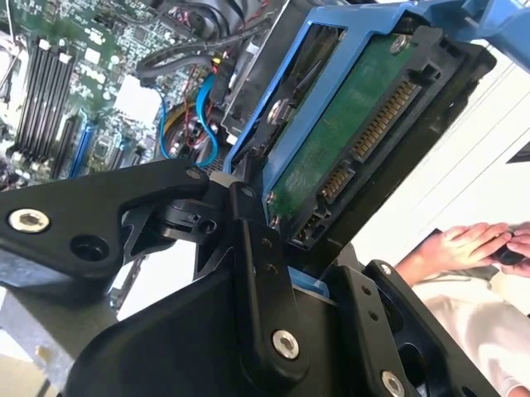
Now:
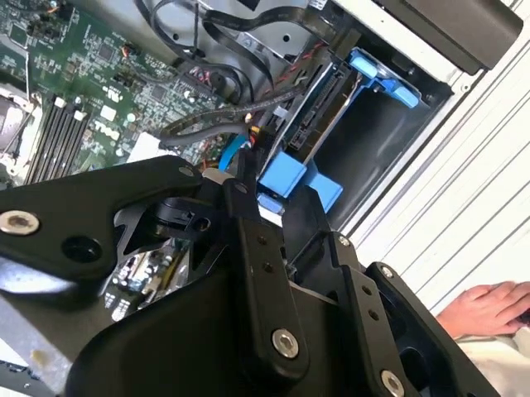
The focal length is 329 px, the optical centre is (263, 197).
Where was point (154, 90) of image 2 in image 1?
[135, 32]
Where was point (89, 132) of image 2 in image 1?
[76, 76]
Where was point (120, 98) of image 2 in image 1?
[103, 40]
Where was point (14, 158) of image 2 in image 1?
[6, 102]
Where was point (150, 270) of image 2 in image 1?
hidden
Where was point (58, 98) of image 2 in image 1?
[42, 40]
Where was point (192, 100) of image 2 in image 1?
[173, 41]
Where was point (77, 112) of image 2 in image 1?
[62, 55]
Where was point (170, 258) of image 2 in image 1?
hidden
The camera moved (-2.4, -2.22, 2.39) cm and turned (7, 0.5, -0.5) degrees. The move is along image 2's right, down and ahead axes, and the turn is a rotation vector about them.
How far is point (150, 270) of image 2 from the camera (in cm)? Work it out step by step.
Match in image 1: hidden, so can't triangulate
Estimated depth ~ 40.7 cm
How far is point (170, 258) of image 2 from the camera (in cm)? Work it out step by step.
Match in image 1: hidden, so can't triangulate
Estimated depth ~ 40.0 cm
